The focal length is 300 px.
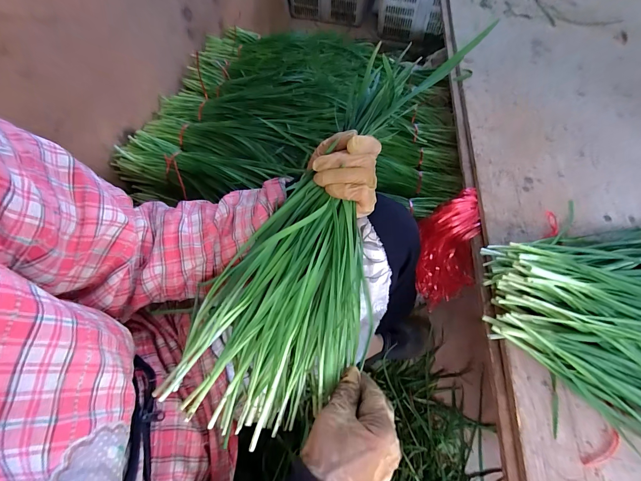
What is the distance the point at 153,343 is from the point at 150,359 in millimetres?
20

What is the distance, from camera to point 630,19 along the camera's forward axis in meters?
0.78

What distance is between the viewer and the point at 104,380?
0.21 meters

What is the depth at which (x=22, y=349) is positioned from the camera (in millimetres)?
171

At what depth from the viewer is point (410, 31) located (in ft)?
4.73

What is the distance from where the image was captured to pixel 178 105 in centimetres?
71.9

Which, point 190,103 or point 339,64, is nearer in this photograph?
point 190,103

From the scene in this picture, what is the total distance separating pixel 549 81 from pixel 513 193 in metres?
0.35

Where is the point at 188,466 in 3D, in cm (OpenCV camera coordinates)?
(-11.7, 20.0, 26.8)

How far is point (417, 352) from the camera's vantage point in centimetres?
68.4

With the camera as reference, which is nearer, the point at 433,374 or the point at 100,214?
the point at 100,214

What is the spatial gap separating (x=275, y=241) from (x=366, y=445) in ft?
0.60

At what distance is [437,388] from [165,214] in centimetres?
65.4

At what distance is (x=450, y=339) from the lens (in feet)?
2.34

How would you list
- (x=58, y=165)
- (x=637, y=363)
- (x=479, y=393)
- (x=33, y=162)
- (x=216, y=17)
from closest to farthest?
(x=33, y=162) < (x=58, y=165) < (x=637, y=363) < (x=479, y=393) < (x=216, y=17)

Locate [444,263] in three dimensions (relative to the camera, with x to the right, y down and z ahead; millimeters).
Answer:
(210, 39, 513)

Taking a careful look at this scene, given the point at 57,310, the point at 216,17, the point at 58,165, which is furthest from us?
the point at 216,17

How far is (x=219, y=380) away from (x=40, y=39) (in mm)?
625

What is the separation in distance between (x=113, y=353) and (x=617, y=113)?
883 mm

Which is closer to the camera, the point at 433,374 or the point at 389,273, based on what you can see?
the point at 389,273

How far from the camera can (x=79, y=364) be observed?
19.7cm

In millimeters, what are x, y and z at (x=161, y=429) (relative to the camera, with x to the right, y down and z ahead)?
(-141, 168, 269)

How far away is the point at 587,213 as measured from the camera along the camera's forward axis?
18.04 inches
